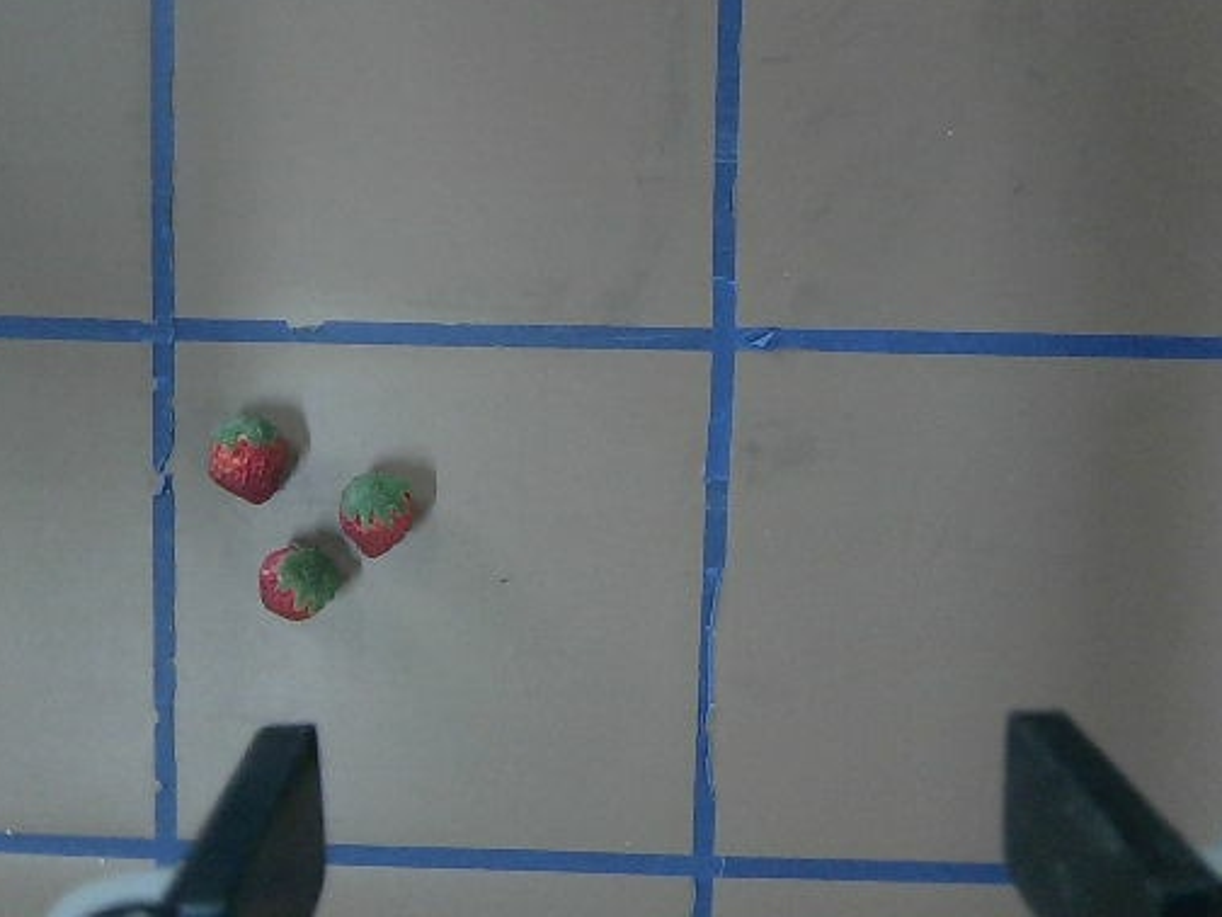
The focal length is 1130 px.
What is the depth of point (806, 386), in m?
0.486
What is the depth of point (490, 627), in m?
0.498
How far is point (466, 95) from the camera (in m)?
0.478
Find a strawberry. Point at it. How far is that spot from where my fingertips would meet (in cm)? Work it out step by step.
Where the fingertips would meet: pixel (656, 744), depth ≈ 16.0 cm
Strawberry: pixel (253, 457), depth ≈ 46.9 cm
Ahead = object depth − fingertip depth = 46.9 − 16.0 = 30.9 cm
Right of the fingertips ≈ -14.4 cm
Down from the fingertips ≈ -0.9 cm
Total distance = √(ahead² + right² + down²) = √(30.9² + (-14.4)² + (-0.9)²) = 34.1 cm
